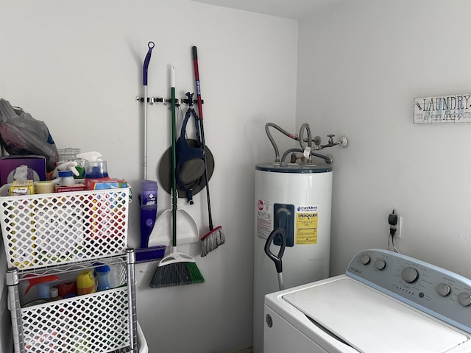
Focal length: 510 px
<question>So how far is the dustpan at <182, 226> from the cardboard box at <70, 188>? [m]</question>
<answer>1.00 m</answer>
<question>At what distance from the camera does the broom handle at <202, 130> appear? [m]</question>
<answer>2.99 m</answer>
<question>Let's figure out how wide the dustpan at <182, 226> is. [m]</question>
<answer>0.28 m</answer>
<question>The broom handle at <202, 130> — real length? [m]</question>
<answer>1.06 m</answer>
